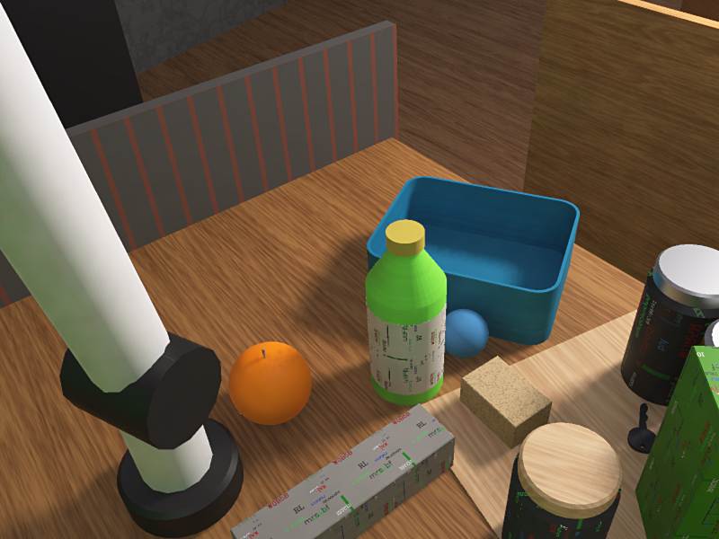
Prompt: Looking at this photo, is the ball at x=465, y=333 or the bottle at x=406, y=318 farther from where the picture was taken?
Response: The ball

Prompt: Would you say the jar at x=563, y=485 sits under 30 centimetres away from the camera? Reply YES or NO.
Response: NO

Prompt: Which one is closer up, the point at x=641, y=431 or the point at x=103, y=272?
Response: The point at x=103, y=272

